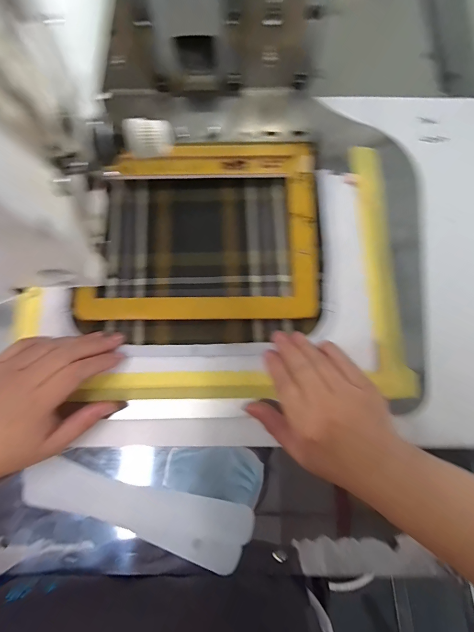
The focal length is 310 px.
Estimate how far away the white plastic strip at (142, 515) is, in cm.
26.0
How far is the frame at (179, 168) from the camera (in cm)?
29.3
